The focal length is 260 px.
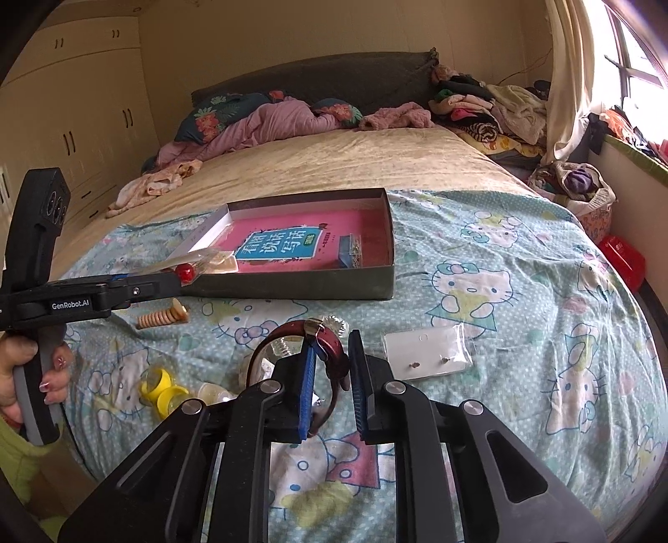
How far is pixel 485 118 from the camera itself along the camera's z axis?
1.13m

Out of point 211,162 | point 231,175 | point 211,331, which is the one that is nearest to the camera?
point 211,331

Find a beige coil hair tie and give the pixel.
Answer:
(163, 318)

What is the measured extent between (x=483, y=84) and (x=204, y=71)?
8.133 feet

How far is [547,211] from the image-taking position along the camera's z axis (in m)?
0.34

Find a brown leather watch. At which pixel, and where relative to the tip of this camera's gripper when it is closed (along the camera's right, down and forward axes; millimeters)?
(330,355), offset (-2, -1, -20)

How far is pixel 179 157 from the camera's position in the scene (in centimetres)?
123.1

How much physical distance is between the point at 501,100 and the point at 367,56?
1.07 m

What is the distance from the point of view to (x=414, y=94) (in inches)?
59.41

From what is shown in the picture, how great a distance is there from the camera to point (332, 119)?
1335 mm

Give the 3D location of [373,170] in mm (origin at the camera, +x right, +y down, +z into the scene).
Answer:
(111, -273, 629)

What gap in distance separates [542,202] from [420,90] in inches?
67.78

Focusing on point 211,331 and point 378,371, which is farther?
point 211,331

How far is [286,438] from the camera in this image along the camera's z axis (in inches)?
2.38

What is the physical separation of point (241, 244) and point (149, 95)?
306.1 centimetres

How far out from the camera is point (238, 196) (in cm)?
58.8

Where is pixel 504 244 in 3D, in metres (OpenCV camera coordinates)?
(0.244, -0.042, 0.302)

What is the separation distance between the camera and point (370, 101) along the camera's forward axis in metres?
1.57

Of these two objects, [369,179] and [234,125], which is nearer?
[369,179]
